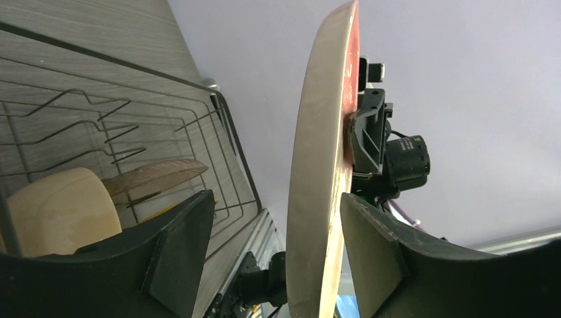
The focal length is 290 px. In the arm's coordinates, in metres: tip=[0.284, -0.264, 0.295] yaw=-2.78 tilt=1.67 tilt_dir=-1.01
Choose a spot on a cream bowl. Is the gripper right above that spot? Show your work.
Cream bowl: at (59, 211)
Where the gripper would land: left of the image
Gap right in the image ≈ -0.028 m, ignoring height (the point only appears right of the landing spot because of the viewpoint)
Gap up in the image ≈ 0.034 m
Image right, in the arm's axes = (cos(yaw), sin(yaw)) = (cos(-2.78), sin(-2.78)) = (-0.935, -0.354)
Image up, in the arm's axes = (-sin(yaw), cos(yaw)) = (0.354, -0.935)
Move = gap right × image right + gap up × image up = -0.028 × (-0.935, -0.354) + 0.034 × (0.354, -0.935) = (0.038, -0.022) m
New position = tip + move = (0.284, -0.264) + (0.038, -0.022) = (0.322, -0.286) m
Length of the move = √(0.038² + (-0.022)²) = 0.044 m
Lined up (within 0.02 m)? 0.044 ≥ 0.02, so no
